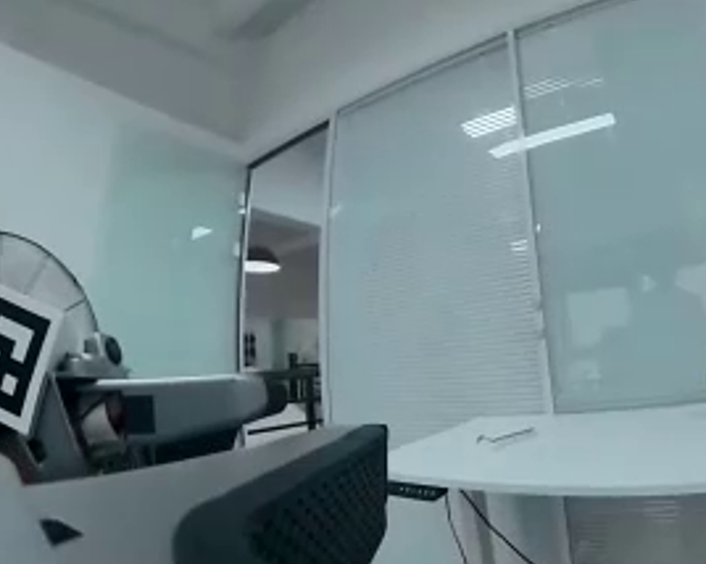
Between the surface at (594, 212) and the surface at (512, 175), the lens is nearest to the surface at (594, 212).
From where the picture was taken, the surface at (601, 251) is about 107.0 centimetres away.
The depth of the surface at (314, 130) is 234.6 centimetres.
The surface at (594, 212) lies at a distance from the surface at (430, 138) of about 82.6 centimetres.
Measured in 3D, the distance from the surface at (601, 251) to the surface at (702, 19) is 94.5 centimetres.
